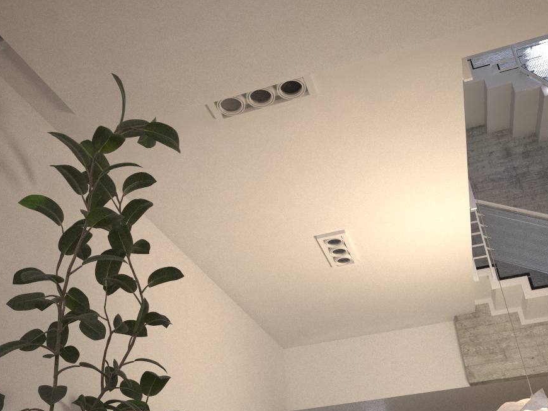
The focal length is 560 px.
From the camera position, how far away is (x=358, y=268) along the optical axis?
17.9 ft

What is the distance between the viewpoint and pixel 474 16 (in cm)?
287

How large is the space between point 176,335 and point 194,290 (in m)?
0.61

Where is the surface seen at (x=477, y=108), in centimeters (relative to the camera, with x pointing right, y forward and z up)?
(276, 764, 132)

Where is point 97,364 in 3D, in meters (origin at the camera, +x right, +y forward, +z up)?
(-1.09, 3.41, -0.98)

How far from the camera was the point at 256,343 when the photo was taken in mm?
6341

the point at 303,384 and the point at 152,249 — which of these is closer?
the point at 152,249

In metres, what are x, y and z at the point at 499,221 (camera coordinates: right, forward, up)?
(2.51, 6.16, -0.18)

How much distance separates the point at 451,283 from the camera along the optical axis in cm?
589

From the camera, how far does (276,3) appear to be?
9.04 ft

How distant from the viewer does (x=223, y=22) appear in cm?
283

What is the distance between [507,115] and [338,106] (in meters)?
4.87

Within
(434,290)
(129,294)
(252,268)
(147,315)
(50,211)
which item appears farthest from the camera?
(434,290)

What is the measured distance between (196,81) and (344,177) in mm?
1487

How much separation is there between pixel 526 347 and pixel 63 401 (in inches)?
203

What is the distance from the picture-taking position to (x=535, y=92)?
6.97 m

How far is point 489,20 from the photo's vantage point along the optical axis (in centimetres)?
290

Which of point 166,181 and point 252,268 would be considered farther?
point 252,268

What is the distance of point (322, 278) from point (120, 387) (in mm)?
3275

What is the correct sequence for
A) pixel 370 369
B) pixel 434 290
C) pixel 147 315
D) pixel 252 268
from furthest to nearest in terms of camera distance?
1. pixel 370 369
2. pixel 434 290
3. pixel 252 268
4. pixel 147 315

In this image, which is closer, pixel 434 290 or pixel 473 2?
pixel 473 2

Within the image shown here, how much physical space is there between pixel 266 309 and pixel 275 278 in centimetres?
80

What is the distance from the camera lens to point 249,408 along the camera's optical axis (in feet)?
18.6
